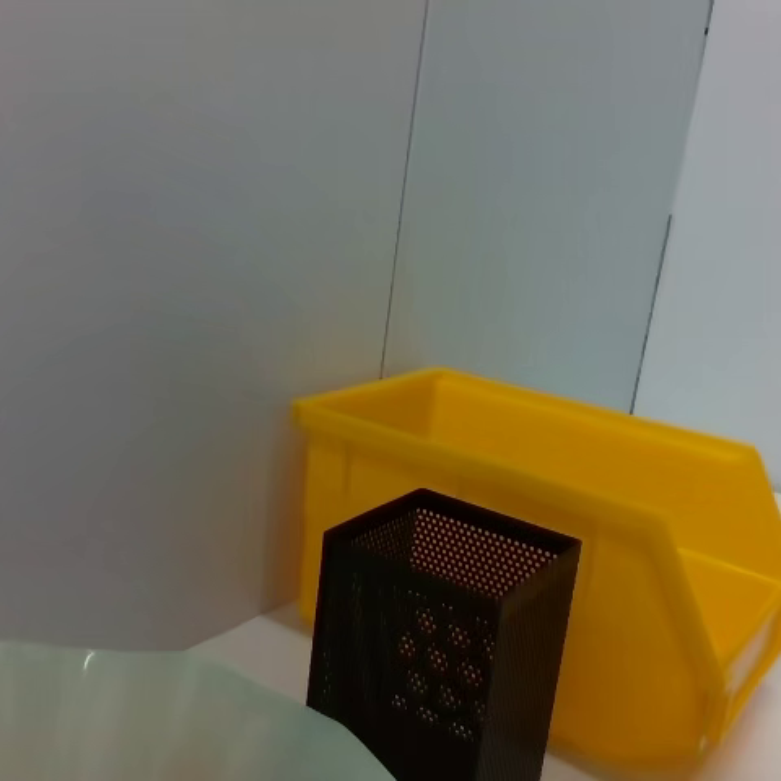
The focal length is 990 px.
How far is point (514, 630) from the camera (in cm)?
33.4
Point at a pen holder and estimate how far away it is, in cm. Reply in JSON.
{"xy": [445, 653], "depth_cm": 33.4}
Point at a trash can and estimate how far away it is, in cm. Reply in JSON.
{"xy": [550, 490], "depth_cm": 40.9}
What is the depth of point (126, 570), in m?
0.434
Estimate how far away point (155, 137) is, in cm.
38.8
